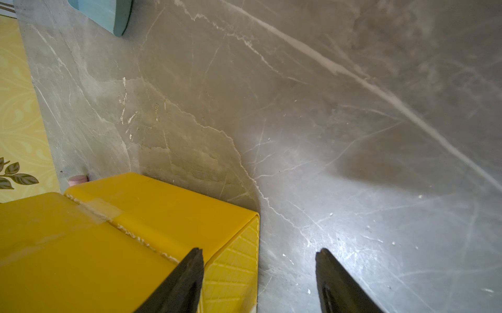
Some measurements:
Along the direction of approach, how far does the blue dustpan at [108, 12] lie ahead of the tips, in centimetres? In the pointing direction, the distance still to close between the jaws and the blue dustpan at [108, 12] is 20.1 cm.
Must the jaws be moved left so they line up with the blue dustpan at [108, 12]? yes
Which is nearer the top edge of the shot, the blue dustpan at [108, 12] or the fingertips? The blue dustpan at [108, 12] is closer to the top edge than the fingertips.
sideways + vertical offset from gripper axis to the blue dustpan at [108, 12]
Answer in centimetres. Aligning the claw with the blue dustpan at [108, 12] in the gripper's own frame takes 18.2 cm to the left and 14.0 cm up.
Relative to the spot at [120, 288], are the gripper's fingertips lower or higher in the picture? The gripper's fingertips are higher in the picture.
